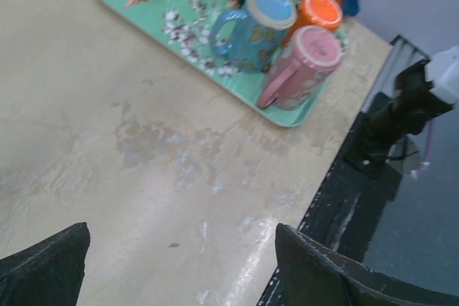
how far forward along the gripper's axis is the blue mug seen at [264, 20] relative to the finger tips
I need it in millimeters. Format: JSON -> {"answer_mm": 418}
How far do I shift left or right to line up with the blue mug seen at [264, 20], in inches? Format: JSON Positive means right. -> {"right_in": 4.3}
